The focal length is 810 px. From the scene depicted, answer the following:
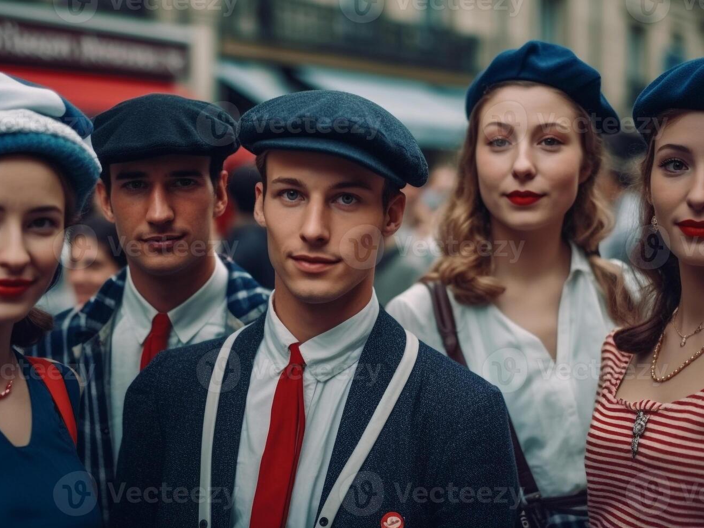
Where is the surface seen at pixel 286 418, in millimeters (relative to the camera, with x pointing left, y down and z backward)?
(169, 397, -2069)

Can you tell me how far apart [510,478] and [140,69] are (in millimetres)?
10639

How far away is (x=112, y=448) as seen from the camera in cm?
261

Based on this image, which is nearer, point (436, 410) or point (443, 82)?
point (436, 410)

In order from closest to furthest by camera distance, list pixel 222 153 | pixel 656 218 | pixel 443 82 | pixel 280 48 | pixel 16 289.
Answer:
pixel 16 289 < pixel 656 218 < pixel 222 153 < pixel 280 48 < pixel 443 82

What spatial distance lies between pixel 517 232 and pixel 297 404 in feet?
4.17

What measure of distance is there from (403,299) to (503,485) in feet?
3.35

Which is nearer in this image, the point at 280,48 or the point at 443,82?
the point at 280,48

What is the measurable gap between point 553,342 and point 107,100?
8.61m

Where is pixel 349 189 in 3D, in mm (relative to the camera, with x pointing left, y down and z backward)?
(6, -193, -2087)

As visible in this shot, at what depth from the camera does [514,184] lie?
286 cm

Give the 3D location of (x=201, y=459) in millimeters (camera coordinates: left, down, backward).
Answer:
(390, 509, -2086)

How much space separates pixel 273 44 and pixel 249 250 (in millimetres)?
9739

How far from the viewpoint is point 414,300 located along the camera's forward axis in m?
2.96

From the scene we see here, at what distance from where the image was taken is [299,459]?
2.06 meters

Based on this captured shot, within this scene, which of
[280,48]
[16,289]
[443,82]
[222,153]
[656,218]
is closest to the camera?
[16,289]

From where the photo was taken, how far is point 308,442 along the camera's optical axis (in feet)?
6.86

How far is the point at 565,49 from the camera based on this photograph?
296 cm

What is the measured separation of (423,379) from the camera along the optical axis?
7.04ft

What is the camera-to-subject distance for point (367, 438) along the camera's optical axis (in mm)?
2044

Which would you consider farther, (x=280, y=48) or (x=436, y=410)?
(x=280, y=48)

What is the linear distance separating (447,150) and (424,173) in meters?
13.1

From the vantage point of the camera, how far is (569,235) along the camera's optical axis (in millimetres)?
3145
